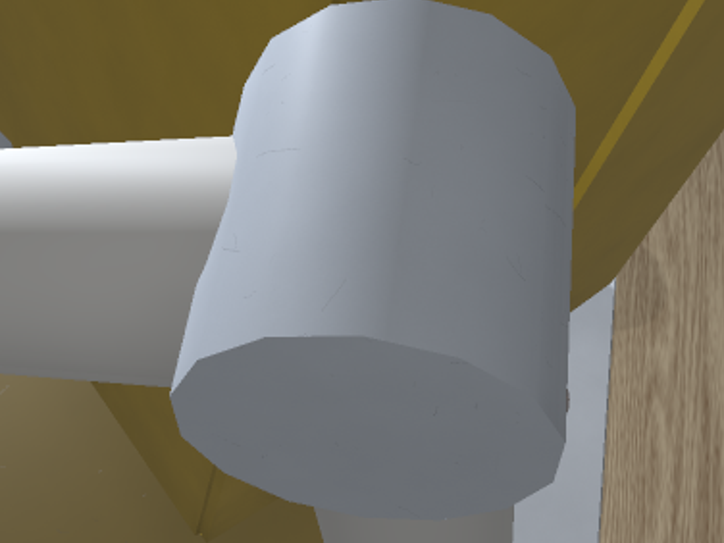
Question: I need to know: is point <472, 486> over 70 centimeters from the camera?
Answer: Nope

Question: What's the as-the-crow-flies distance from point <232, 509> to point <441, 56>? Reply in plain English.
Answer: approx 47.9 centimeters

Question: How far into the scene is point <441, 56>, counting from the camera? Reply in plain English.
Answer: Estimated at 31.2 centimeters.

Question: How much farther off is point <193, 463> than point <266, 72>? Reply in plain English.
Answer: Just about 36.0 centimeters.

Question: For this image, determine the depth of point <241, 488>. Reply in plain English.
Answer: Close to 70.7 centimeters.

